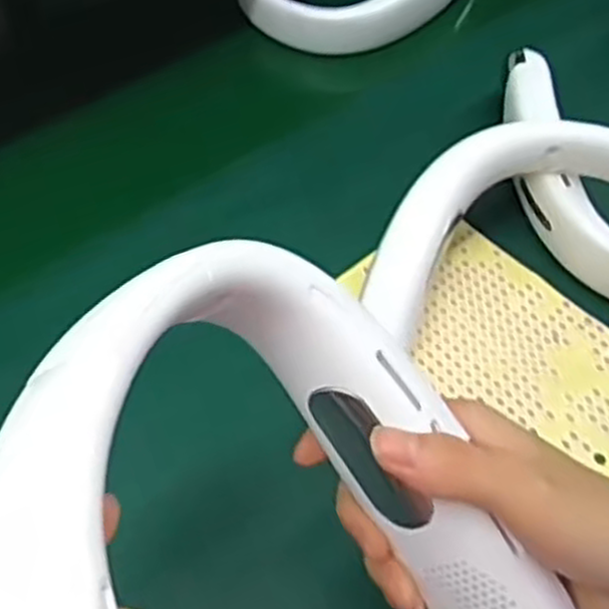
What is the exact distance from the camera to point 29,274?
21.41 inches

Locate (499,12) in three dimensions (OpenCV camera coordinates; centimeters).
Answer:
(17.8, -27.1, 70.6)

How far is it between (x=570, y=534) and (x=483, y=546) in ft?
0.105

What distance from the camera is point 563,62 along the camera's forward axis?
0.675m

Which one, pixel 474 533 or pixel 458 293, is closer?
pixel 474 533

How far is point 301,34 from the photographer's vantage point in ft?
2.013

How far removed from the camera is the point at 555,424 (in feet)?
1.518

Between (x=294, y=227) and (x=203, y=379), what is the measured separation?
0.141 metres

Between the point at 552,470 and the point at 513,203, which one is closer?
the point at 552,470

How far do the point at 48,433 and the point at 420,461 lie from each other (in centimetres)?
13.9

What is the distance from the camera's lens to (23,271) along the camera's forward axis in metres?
0.543

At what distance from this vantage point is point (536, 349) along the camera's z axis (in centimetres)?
48.5

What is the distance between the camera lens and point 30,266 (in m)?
0.545

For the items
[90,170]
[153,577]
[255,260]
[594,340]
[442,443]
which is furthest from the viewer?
[90,170]

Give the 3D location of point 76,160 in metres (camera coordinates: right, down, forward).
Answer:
(-0.174, -0.108, 0.556)

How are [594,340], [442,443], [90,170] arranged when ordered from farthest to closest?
1. [90,170]
2. [594,340]
3. [442,443]

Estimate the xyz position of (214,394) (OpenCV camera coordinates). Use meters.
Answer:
(-0.054, 0.048, 0.454)

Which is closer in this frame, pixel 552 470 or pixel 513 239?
pixel 552 470

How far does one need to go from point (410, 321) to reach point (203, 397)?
12.3 cm

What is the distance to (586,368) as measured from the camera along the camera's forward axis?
18.91 inches

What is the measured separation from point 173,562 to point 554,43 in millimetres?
519

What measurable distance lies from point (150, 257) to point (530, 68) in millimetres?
295

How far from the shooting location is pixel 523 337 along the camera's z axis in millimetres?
489
